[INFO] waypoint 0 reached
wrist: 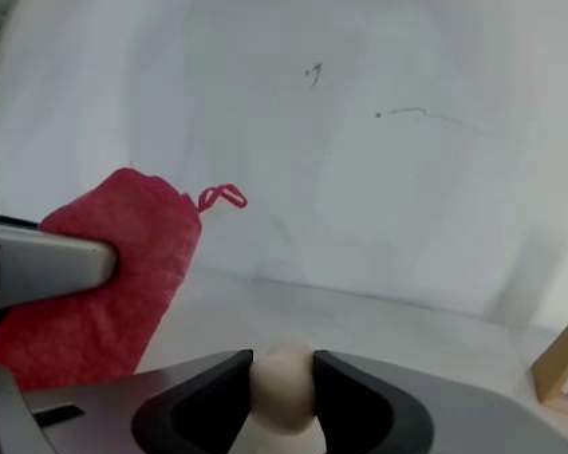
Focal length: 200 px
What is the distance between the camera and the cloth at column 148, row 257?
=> 0.105 m
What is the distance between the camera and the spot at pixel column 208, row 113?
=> 0.195 m
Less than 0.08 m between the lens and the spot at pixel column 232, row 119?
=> no
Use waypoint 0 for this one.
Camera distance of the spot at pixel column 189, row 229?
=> 0.119 m
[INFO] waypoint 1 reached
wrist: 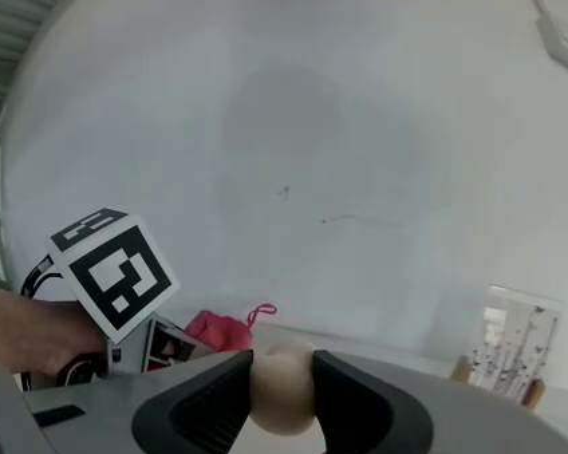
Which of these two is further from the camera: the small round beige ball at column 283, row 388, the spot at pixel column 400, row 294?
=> the spot at pixel column 400, row 294
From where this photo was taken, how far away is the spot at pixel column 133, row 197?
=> 0.353 m
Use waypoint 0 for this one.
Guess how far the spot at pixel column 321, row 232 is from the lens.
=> 0.200 m
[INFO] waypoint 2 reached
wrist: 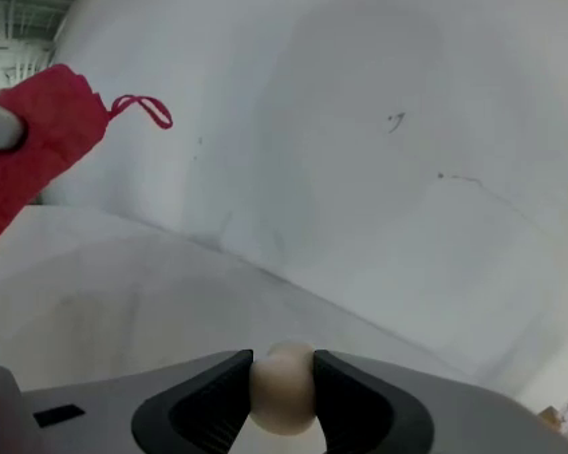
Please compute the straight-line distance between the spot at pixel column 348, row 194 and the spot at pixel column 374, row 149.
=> 0.051 m
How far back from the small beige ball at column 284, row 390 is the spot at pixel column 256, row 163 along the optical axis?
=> 0.163 m
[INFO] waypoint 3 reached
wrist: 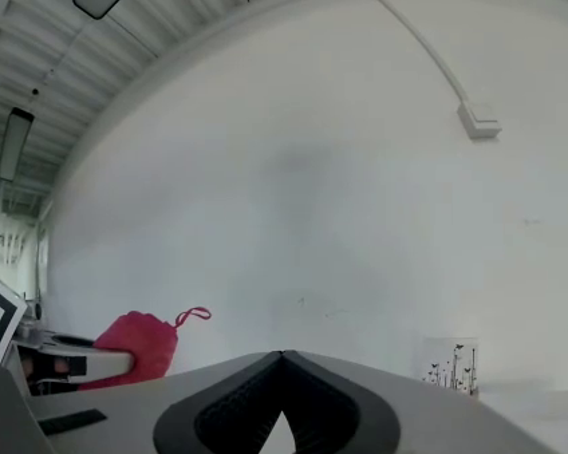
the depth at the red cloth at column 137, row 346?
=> 0.175 m
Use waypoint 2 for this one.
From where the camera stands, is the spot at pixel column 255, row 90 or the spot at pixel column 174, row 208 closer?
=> the spot at pixel column 255, row 90
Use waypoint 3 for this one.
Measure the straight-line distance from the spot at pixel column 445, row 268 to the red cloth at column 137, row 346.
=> 0.527 m
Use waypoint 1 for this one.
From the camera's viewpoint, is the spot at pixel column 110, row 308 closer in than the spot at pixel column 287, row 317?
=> yes
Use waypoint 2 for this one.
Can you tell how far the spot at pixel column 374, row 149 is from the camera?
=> 0.181 m
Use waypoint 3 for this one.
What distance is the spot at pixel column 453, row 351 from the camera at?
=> 0.219 m
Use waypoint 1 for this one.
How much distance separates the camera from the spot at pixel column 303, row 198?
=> 0.270 m
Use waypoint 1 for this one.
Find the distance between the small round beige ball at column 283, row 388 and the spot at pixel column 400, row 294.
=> 0.234 m
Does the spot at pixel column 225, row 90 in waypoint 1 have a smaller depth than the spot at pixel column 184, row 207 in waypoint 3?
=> yes
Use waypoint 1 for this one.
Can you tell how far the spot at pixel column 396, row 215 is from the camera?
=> 0.240 m
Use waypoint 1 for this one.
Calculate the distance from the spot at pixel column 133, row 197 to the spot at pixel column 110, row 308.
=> 0.344 m
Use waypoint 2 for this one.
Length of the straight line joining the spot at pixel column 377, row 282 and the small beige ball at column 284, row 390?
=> 0.157 m
